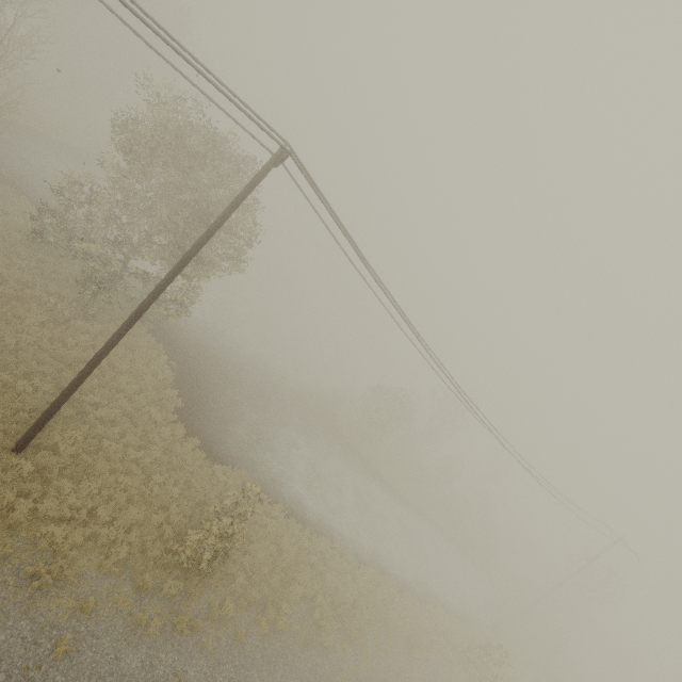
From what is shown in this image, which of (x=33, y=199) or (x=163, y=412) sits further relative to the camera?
(x=33, y=199)

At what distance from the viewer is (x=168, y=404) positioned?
16.5 metres

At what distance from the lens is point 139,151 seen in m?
15.0

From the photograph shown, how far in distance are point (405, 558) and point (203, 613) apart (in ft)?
58.0

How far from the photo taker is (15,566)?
344 inches

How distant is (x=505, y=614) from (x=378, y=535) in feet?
58.2

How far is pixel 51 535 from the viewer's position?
9375mm

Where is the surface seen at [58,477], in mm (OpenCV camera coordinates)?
(-9049, 4380, 10906)

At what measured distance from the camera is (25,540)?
9312 mm

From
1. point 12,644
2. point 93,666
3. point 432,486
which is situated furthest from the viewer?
point 432,486

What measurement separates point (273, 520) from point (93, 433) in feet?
29.3

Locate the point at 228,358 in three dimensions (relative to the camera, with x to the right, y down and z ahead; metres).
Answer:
(-8.49, 1.33, 25.75)

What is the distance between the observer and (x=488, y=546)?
35000 mm

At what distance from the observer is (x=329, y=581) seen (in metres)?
16.5

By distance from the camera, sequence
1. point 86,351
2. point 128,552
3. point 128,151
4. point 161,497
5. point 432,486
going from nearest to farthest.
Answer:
1. point 128,552
2. point 161,497
3. point 128,151
4. point 86,351
5. point 432,486

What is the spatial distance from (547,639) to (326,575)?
3023 cm

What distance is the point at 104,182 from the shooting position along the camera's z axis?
3178 cm

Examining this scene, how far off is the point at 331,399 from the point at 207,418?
19.1 metres

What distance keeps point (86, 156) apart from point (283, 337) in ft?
85.0

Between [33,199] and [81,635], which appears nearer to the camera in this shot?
[81,635]

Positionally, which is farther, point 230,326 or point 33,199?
point 230,326
